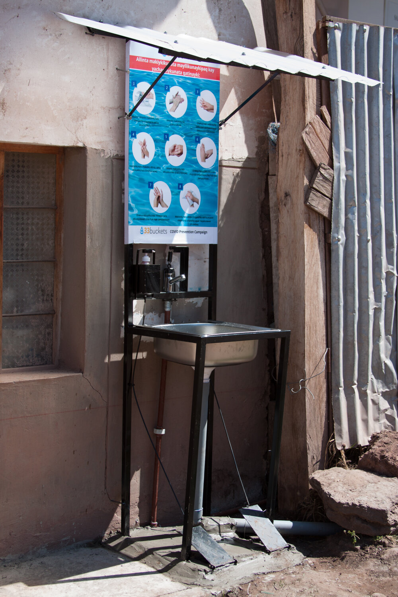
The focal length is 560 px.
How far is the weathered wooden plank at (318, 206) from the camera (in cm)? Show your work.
Opposite edges: (308, 188), (330, 220)
Real size ≈ 26.2 cm
Size in pixels = √((330 - 308)² + (220 - 188)²) = 39 px
Depth = focal length · real size / size in pixels = 560 · 26.2 / 39 = 376.2 cm
